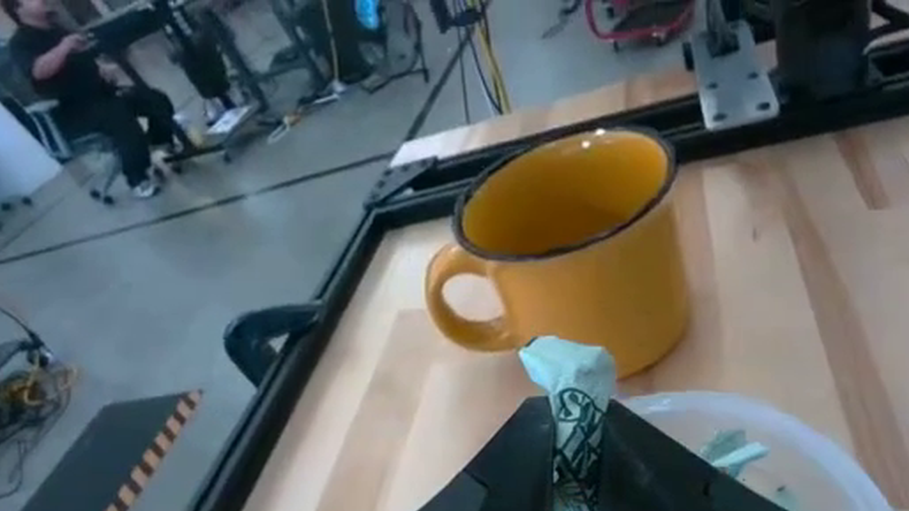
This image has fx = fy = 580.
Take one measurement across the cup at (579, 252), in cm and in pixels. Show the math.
Actual size: about 12.2 cm
Opposite edges: (437, 252), (679, 252)
Size in the image = 679 - 437 = 242 px
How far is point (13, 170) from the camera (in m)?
4.019
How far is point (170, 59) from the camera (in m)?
3.658
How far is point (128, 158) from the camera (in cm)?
365.1
